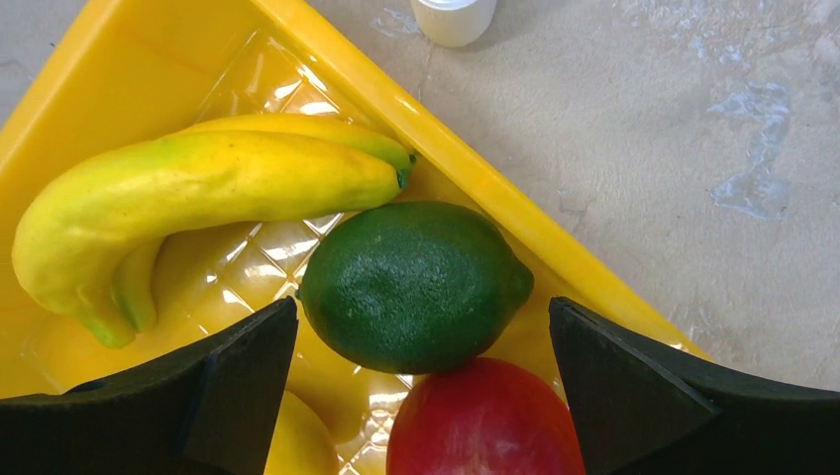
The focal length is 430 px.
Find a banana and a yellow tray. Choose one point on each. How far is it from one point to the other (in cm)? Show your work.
Banana: at (176, 183), depth ≈ 14.1 cm
Yellow tray: at (161, 64), depth ≈ 17.3 cm
Offset in the image plane ≈ 5.8 cm
Depth offset = 17.3 − 14.1 = 3.2 cm
Straight-line distance = √(offset in the image plane² + depth offset²) = √(5.8² + 3.2²) = 6.6 cm
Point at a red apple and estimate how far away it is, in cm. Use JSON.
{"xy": [482, 423], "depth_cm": 14.0}
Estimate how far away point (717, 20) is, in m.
0.181
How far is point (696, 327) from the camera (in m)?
0.191
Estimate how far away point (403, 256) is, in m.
0.143
